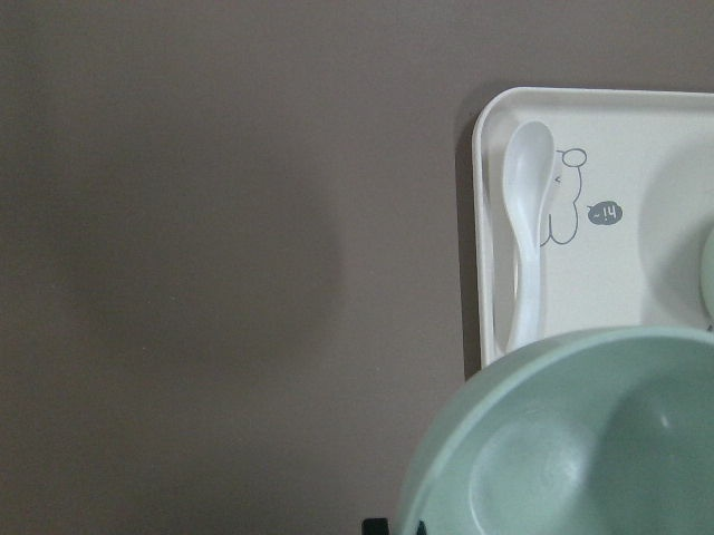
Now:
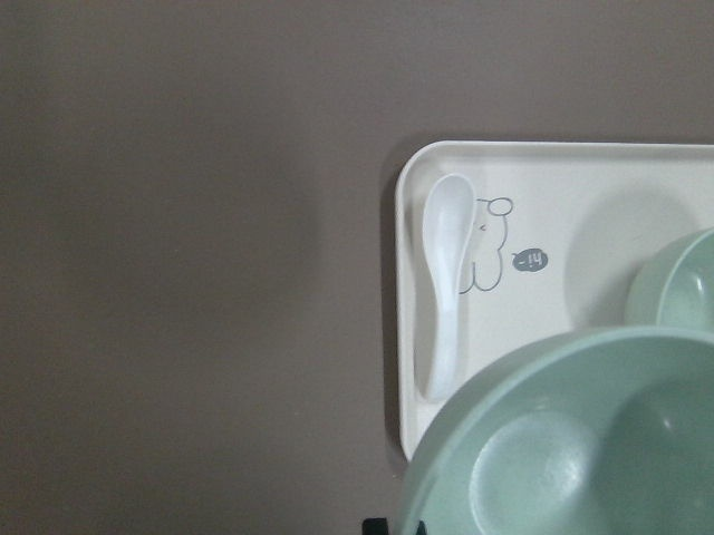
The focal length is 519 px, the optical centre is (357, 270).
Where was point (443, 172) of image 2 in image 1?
[519, 120]
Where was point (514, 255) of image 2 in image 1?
[589, 208]
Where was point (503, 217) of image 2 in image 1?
[577, 169]
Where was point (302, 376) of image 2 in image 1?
[381, 330]
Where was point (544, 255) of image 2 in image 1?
[619, 208]
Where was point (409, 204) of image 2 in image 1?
[486, 153]
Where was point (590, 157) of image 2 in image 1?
[662, 108]
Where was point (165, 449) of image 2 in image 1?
[246, 406]
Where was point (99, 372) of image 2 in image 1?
[179, 325]
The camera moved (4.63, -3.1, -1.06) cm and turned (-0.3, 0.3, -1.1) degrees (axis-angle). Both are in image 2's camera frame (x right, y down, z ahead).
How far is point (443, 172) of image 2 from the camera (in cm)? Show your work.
Match in image 1: (519, 120)
Lens distortion: small
Without the rotation = (519, 120) rotated by (0.3, -0.3, 1.1) degrees = (519, 120)
Shift in x = 519 - 443 = 76 px
Pixels from centre = 519 - 357 = 162 px
Depth = (focal length · move right - pixels from centre · move ahead) / shift = (519 · 4.63 - 162 · (-1.06)) / 76 = (2402.97 - (-171.72)) / 76 = 2574.69 / 76 = 33.9 cm
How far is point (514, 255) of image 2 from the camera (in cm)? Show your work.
Match in image 1: (589, 208)
Lens distortion: small
Without the rotation = (589, 208) rotated by (0.3, -0.3, 1.1) degrees = (587, 210)
Shift in x = 587 - 514 = 73 px
Pixels from centre = 587 - 357 = 230 px
Depth = (focal length · move right - pixels from centre · move ahead) / shift = (519 · 4.63 - 230 · (-1.06)) / 73 = (2402.97 - (-243.8)) / 73 = 2646.77 / 73 = 36.3 cm
